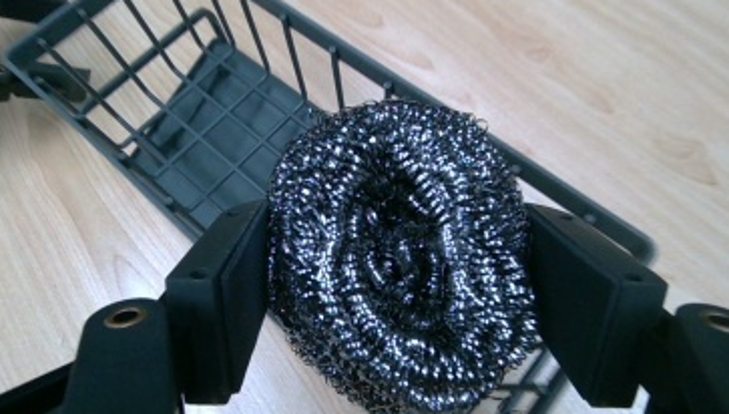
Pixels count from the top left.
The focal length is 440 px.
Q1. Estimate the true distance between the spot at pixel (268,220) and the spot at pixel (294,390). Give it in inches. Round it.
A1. 6 in

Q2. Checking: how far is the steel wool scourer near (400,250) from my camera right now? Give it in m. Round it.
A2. 0.09 m

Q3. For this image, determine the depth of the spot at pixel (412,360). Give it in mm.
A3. 79 mm

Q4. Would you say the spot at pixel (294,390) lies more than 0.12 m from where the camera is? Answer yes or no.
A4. yes

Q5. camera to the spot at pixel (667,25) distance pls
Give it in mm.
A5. 283 mm

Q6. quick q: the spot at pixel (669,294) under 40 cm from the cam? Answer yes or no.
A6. yes

